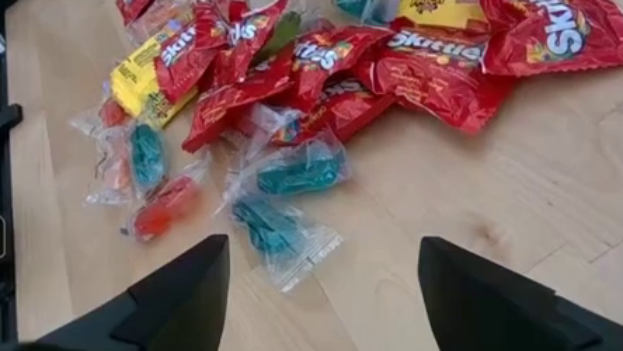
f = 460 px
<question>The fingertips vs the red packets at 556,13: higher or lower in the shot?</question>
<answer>The fingertips are lower in the shot.</answer>
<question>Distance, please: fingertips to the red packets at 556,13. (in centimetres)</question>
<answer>The red packets at 556,13 is 18.5 cm away.</answer>
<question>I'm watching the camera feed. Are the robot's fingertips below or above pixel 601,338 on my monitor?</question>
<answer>The robot's fingertips appear above pixel 601,338 in the photo.</answer>
